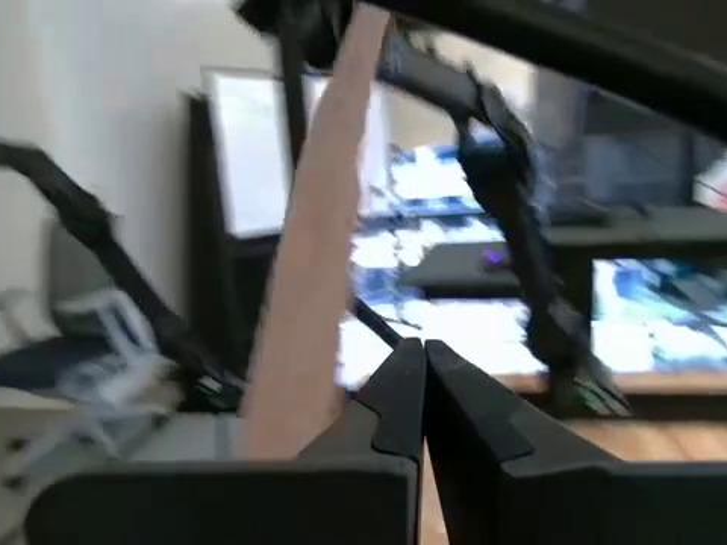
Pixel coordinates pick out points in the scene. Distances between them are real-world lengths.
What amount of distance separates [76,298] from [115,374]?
0.377 meters

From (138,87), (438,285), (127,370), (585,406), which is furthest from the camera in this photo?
(138,87)

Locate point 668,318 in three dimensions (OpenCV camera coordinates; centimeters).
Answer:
(173.7, 26.3, 271.0)

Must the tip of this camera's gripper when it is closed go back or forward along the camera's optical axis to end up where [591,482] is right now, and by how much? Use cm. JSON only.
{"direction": "back", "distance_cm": 7.1}

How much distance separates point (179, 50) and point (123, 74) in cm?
38.3

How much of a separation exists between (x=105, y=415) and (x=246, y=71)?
1942mm

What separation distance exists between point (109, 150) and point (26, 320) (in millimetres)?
941

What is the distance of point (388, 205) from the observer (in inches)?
128.72

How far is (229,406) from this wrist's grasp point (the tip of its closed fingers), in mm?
795

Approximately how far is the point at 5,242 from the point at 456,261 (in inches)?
96.91

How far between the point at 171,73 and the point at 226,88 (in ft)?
1.327

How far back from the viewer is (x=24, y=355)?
2.133m

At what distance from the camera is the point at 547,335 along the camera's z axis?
660mm

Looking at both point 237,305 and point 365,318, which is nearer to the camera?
point 365,318

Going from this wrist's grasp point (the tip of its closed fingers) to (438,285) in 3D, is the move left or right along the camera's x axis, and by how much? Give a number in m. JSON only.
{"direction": "right", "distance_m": 0.147}

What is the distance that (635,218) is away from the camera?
3.563 feet

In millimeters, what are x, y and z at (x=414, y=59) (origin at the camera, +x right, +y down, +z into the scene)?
(49, -202, 463)

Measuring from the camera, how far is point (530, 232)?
599mm

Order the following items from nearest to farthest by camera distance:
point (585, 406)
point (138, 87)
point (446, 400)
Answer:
point (446, 400) < point (585, 406) < point (138, 87)

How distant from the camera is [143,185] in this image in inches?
106.97

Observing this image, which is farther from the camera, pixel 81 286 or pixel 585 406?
pixel 81 286

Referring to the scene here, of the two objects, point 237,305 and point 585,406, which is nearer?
point 585,406

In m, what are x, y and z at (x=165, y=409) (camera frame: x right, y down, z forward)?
(-1.035, 0.720, 2.587)

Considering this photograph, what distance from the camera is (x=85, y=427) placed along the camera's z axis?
2234mm

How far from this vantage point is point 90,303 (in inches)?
82.04

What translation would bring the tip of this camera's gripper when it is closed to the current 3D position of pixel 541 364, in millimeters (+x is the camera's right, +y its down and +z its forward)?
(244, 114, 590)

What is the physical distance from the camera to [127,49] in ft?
8.598
